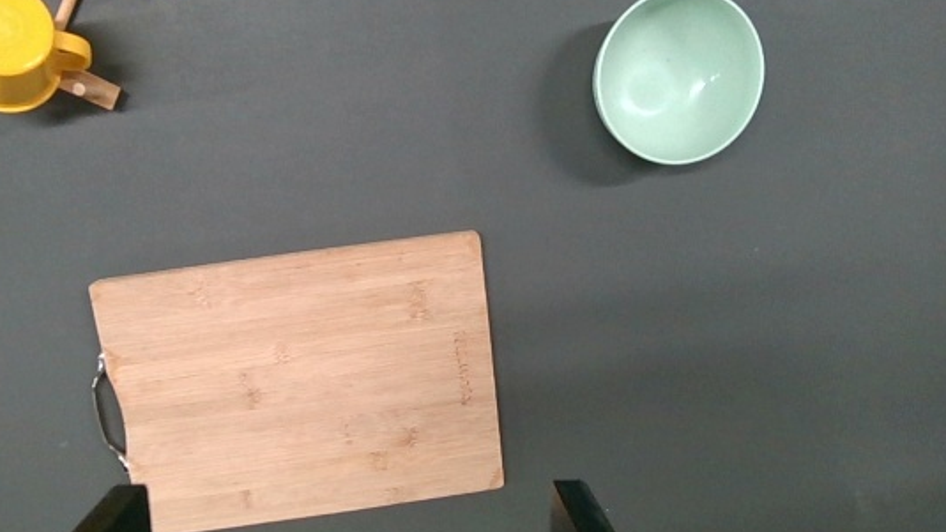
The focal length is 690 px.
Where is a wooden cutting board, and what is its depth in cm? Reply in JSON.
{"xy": [313, 382], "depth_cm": 59.9}
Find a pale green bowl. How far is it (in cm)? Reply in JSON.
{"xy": [679, 64], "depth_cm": 56.6}
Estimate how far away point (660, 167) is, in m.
0.591
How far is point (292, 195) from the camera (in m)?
0.577
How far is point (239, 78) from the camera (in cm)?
55.8
